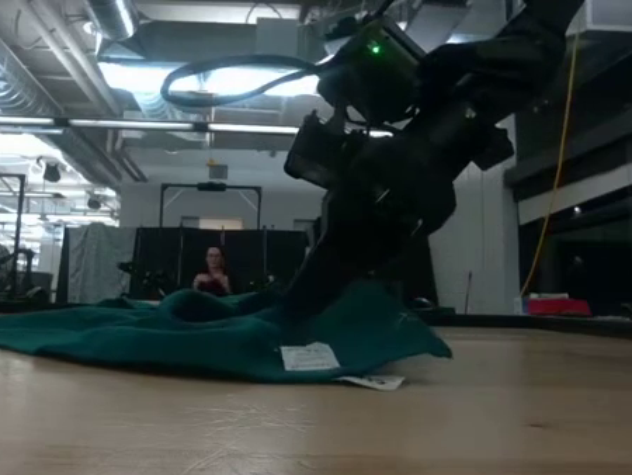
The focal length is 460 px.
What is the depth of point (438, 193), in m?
0.249
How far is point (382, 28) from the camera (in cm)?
34.7
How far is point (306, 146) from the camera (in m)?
0.327
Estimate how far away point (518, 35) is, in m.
0.332
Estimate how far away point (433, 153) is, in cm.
32.6
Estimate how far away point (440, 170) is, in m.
0.328
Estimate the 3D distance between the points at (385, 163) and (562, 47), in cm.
21.0
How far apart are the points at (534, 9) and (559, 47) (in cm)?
4.1
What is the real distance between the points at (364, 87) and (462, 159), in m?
0.090
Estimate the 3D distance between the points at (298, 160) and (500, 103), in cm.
15.9
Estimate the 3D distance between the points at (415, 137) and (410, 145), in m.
0.009
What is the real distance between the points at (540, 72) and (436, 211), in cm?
17.4
